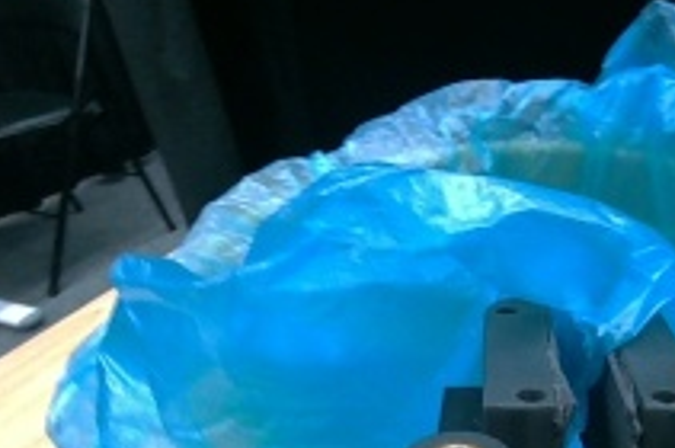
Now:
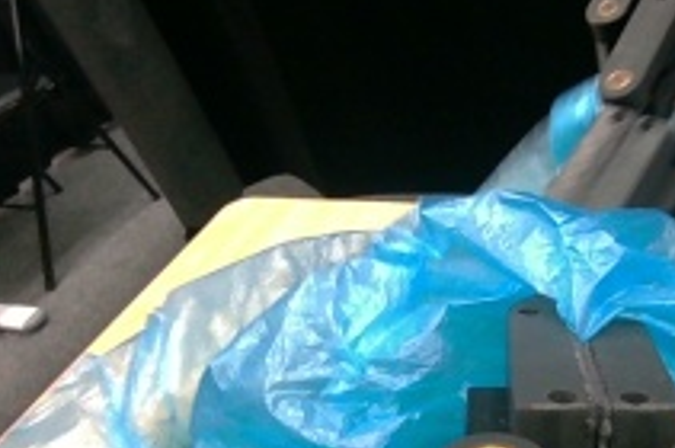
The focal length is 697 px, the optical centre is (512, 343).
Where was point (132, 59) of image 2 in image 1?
[184, 92]
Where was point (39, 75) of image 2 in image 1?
[91, 99]
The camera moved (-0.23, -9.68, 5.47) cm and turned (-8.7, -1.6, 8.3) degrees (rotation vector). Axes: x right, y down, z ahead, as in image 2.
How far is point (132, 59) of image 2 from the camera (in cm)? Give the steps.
In image 1: (184, 92)
Lens distortion: small
Corrected for the turn = (184, 92) rotated by (8.7, 1.6, -8.3) degrees = (145, 22)
Disparity in y = 22 - 59 = -37 px
Pixels from centre = 22 - 343 = -321 px
Depth = (focal length · move down - pixels from centre · move ahead) / disparity = (697 · (-9.68) - (-321) · 5.47) / (-37) = (-6746.96 - (-1755.87)) / (-37) = -4991.09 / (-37) = 134.9 cm
